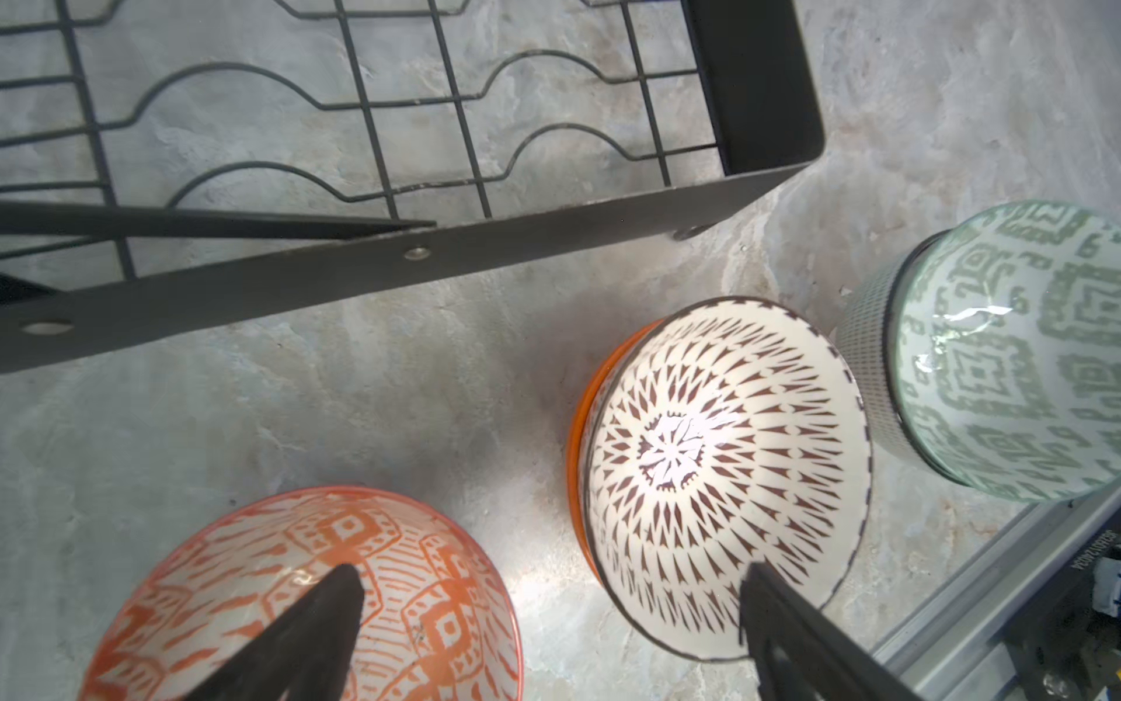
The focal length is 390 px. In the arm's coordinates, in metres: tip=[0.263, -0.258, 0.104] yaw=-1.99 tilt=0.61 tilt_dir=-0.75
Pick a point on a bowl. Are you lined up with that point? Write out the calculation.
Bowl: pixel (726, 456)
Spot straight below the gripper: (503, 497)
Gap right in the picture ≈ 0.098 m
Gap up in the picture ≈ 0.018 m
Picture right, in the arm's axes = (cos(yaw), sin(yaw)) = (cos(-1.99), sin(-1.99)) = (-0.407, -0.913)
Picture up, in the arm's axes = (-sin(yaw), cos(yaw)) = (0.913, -0.407)
Move = gap right × picture right + gap up × picture up = 0.098 × (-0.407, -0.913) + 0.018 × (0.913, -0.407) = (-0.023, -0.097) m
Goal = tip + move = (0.263, -0.258) + (-0.023, -0.097) = (0.240, -0.355) m
Length of the move = √((-0.023)² + (-0.097)²) = 0.100 m
Lined up (within 0.02 m)? 0.100 ≥ 0.02, so no
